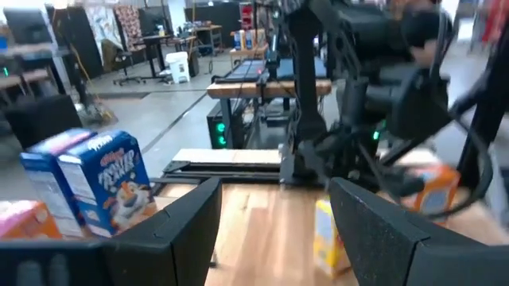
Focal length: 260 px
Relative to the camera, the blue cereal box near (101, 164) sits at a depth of 0.28 meters.
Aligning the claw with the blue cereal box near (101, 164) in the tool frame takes 0.18 meters to the left and 0.06 meters down.
